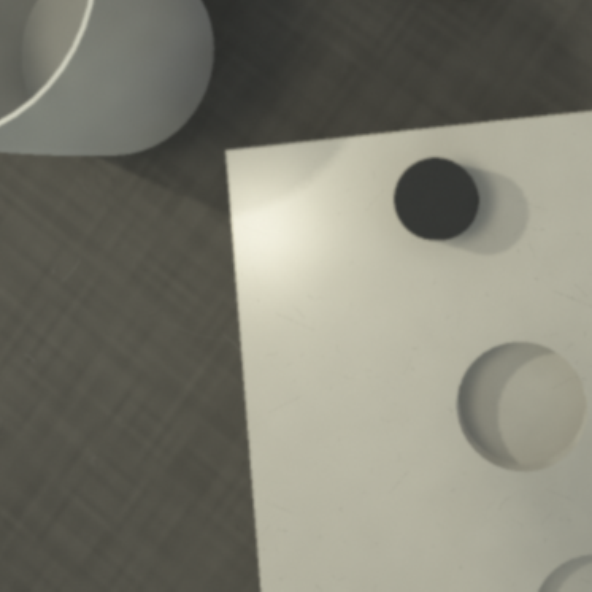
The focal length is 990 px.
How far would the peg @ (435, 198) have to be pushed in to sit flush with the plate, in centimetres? About 1.3 centimeters.
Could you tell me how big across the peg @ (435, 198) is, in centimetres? About 2.6 centimeters.
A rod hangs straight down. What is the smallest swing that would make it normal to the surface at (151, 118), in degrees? About 86°.
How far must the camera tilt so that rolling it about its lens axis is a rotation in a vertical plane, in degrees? About 76°.
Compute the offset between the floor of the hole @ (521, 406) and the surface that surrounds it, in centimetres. About 1.1 centimeters.
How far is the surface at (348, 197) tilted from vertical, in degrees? About 90°.
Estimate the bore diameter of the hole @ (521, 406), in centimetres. About 4.1 centimeters.
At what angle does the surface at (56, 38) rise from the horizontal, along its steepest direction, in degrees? About 0°.
